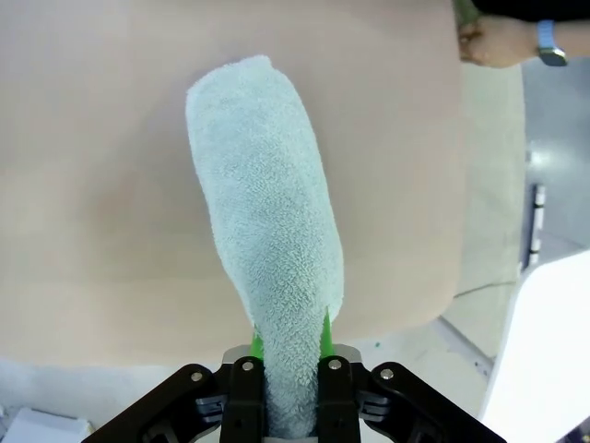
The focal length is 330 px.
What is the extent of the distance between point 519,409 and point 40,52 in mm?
882

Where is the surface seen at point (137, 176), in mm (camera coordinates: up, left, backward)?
(45, 135, -264)

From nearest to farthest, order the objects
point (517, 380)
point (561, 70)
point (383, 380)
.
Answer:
point (383, 380) < point (517, 380) < point (561, 70)

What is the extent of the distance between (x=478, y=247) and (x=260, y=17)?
59.54 inches

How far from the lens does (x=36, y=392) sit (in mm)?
1217

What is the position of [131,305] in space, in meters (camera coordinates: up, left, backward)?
(-0.074, 0.158, -0.292)

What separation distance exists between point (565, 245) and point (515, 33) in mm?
1896

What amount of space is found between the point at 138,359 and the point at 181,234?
14.9cm

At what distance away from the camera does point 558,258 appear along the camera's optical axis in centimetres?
39.2

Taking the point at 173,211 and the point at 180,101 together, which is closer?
the point at 180,101

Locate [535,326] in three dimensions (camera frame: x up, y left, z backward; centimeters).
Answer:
(-15.2, -37.6, -41.3)

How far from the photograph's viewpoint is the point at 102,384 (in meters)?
1.257

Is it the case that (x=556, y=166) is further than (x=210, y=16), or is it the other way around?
(x=556, y=166)

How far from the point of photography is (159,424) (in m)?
0.080

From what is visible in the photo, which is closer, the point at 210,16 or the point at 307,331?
the point at 307,331

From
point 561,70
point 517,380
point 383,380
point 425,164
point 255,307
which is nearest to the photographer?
point 383,380

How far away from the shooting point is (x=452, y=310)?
4.812 ft

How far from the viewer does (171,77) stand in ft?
0.812

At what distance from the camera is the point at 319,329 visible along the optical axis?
115 mm

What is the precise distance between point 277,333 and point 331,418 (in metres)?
0.038

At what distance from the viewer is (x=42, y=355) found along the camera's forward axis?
291 mm

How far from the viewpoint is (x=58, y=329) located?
0.939ft

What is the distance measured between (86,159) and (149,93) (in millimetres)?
82
